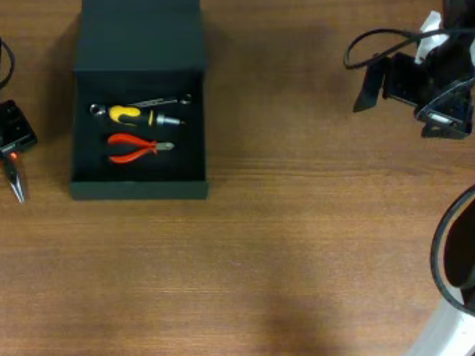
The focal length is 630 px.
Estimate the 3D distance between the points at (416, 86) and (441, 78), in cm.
4.2
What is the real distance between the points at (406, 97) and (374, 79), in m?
0.046
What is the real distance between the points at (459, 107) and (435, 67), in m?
0.075
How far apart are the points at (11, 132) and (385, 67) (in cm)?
50.1
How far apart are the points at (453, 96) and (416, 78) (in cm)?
4.7
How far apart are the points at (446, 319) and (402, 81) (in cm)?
30.2
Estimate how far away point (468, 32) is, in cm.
63.3
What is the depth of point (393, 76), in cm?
76.7
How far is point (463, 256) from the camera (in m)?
0.534
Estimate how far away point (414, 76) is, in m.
0.755
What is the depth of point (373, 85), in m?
0.784
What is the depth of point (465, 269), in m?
0.525
